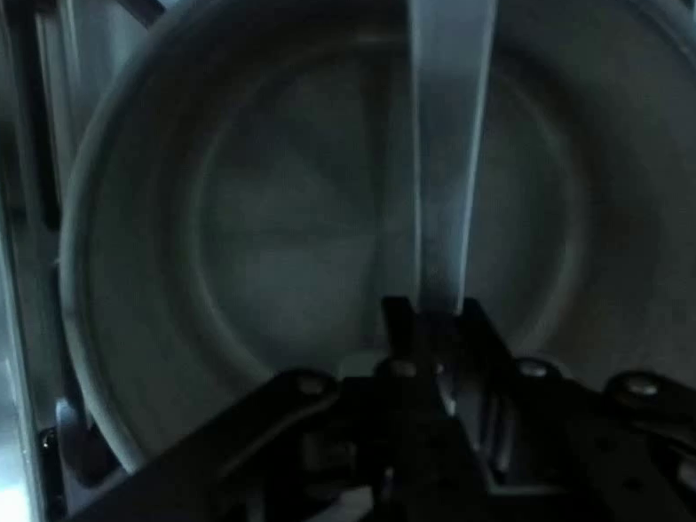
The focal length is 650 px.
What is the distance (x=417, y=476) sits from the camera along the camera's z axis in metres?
0.09

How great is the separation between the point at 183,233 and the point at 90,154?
8.7cm

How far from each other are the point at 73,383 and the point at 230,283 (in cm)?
9.3

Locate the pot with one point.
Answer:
[129, 209]

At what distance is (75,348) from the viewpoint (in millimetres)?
158

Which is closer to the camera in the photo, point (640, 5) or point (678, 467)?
point (678, 467)

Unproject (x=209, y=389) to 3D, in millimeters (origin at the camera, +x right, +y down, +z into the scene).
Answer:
(-48, 45, 224)

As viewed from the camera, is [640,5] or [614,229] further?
[614,229]

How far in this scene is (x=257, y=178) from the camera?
0.809 ft

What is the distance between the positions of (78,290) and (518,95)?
16.5cm

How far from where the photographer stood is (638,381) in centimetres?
12.4

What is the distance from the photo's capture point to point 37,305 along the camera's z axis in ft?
0.91

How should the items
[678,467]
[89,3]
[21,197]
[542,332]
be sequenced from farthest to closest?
[89,3] > [21,197] > [542,332] > [678,467]

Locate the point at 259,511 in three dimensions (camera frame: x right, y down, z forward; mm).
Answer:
(-14, 41, 105)

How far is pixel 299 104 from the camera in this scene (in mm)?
243

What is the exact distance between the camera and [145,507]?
87mm

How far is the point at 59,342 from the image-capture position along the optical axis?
27.4 cm

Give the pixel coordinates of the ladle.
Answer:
(453, 120)

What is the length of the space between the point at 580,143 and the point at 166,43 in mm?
144
